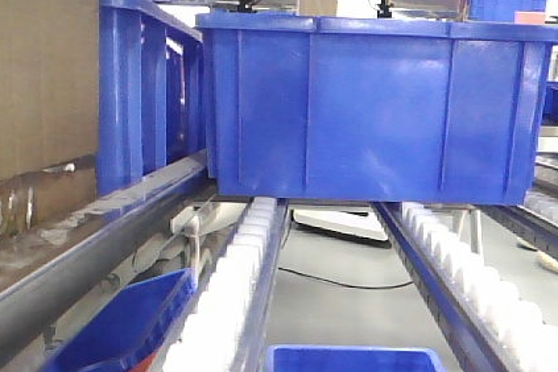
From this photo, how wide is the blue plastic bin near x=371, y=110? In metres, please. No need to be exact. -> Somewhere near 0.17 m.
What would a ruler say the blue plastic bin near x=371, y=110 is, lengthwise? In metres, please. No need to be exact. -> Roughly 0.33 m.
So how far away from us is the blue plastic bin near x=371, y=110 in this picture? In metres, please. No need to be exact. -> The blue plastic bin near x=371, y=110 sits about 0.64 m away.
